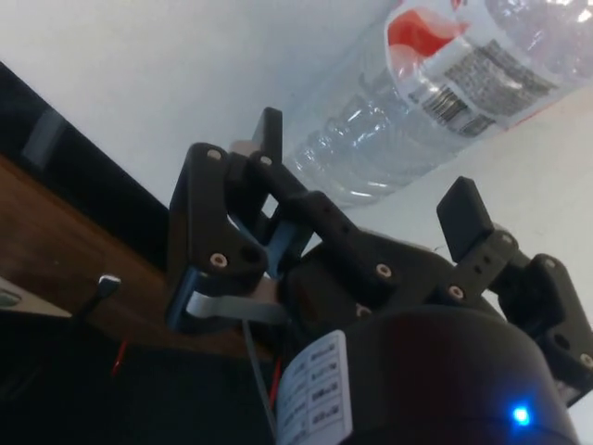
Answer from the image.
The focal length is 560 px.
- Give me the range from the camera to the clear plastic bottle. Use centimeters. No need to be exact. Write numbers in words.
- Twenty-one centimetres.
